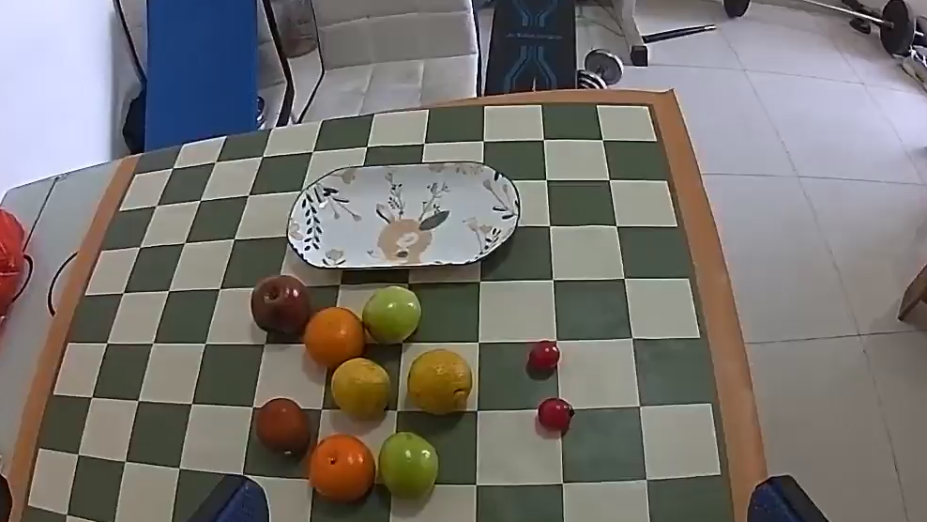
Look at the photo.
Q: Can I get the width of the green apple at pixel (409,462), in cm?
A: Around 5.5 cm.
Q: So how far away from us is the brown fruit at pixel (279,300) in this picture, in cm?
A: Around 57.5 cm.
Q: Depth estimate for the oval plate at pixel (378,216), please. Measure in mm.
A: Around 688 mm.
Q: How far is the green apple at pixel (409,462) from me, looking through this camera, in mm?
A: Around 496 mm.
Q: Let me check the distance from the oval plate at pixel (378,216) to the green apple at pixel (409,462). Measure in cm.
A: Around 32.3 cm.
